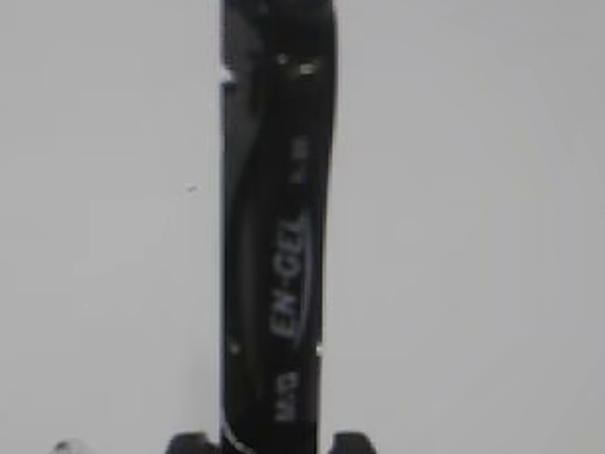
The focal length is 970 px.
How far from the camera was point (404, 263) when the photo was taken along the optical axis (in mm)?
398

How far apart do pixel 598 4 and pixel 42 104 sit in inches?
14.60

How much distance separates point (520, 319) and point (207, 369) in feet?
0.41

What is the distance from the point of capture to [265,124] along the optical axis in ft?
0.32

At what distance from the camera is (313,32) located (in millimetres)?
97

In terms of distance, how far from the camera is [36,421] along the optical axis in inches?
12.19

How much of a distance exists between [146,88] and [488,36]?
0.22m

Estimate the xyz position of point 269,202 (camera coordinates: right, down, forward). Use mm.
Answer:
(-3, -2, 98)

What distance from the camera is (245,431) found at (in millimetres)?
103

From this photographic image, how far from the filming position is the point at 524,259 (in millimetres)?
410

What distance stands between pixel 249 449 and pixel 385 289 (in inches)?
11.16

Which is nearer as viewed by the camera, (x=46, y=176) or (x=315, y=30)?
(x=315, y=30)

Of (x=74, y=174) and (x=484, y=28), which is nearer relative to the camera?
(x=74, y=174)

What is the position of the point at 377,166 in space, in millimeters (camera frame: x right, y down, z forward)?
(35, -28, 457)

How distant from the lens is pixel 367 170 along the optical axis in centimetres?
45.2

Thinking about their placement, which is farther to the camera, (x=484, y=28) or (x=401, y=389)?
(x=484, y=28)

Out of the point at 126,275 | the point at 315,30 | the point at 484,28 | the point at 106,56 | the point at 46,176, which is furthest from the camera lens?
the point at 484,28

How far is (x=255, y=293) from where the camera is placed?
0.10m

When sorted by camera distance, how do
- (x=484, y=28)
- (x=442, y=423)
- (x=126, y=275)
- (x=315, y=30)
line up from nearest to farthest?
(x=315, y=30)
(x=442, y=423)
(x=126, y=275)
(x=484, y=28)

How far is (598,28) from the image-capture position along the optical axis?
61.2 centimetres

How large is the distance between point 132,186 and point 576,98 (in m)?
0.25

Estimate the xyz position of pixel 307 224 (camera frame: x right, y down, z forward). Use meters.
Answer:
(0.000, 0.000, 0.100)

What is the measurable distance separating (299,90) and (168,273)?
0.941 ft
